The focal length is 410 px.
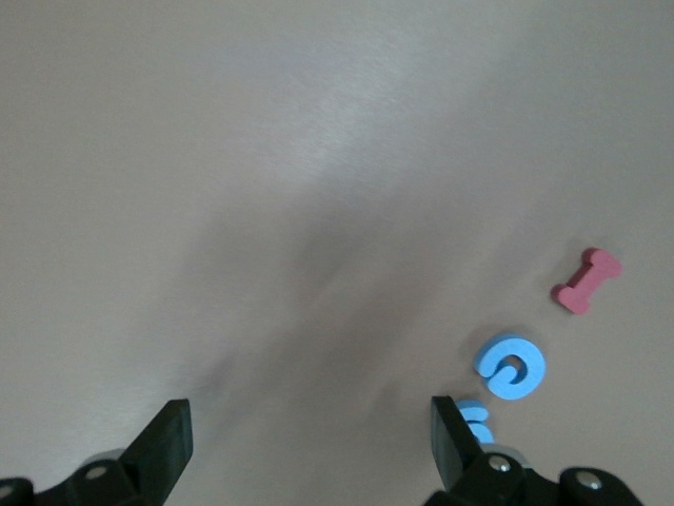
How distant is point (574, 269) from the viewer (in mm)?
202

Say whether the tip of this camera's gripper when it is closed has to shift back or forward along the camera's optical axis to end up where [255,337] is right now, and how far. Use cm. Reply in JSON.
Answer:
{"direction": "forward", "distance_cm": 4.1}

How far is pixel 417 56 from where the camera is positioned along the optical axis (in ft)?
0.609

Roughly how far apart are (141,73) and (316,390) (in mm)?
174

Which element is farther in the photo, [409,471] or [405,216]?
[409,471]

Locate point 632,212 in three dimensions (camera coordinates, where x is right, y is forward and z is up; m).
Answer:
(0.143, 0.197, 0.021)

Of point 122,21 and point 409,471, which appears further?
point 409,471

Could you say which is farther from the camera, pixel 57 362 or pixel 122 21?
pixel 57 362

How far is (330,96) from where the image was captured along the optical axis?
0.188 m

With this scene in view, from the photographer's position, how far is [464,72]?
187mm

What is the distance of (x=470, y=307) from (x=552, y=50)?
0.126 meters

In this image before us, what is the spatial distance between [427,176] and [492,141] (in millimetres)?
35

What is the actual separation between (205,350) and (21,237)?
0.341 ft

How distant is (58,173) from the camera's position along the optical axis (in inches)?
7.54

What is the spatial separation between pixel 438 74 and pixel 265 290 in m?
0.131

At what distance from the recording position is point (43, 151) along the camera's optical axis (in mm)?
190

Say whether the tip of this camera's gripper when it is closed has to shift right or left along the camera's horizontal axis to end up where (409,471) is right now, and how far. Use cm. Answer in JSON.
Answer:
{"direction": "right", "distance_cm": 4.8}

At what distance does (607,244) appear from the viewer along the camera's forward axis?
0.200 m

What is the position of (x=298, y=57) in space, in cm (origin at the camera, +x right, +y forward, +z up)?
(-1.9, 18.5, 9.0)

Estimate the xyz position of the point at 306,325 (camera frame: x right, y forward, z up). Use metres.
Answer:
(-0.016, 0.204, -0.035)

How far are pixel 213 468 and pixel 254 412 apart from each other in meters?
0.039

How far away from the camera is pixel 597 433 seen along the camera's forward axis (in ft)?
0.705

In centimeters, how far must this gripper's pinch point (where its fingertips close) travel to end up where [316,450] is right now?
6.7

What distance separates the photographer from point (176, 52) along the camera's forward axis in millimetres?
184

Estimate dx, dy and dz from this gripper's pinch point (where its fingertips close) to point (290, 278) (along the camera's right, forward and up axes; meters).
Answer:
(-0.013, 0.037, 0.048)
